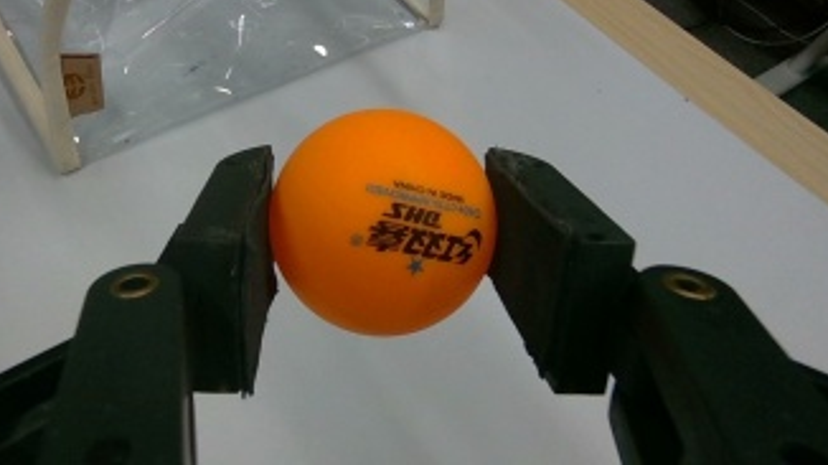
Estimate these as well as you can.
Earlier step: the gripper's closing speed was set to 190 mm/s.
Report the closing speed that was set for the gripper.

190 mm/s

Edge to edge, how wide is the ball at 382,224 (cm)?

3.2cm

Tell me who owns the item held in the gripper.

The photo can't show who owns it, so I can't tell.

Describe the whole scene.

Two dark gripper jaws hold an orange ball with printed markings above a pale, flat surface. Behind it are a clear plastic sheet with light-coloured edging and a small brown tag or label. A wood-coloured edge runs along the upper right, with a dark area beyond it.

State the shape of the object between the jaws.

Round, like a sphere.

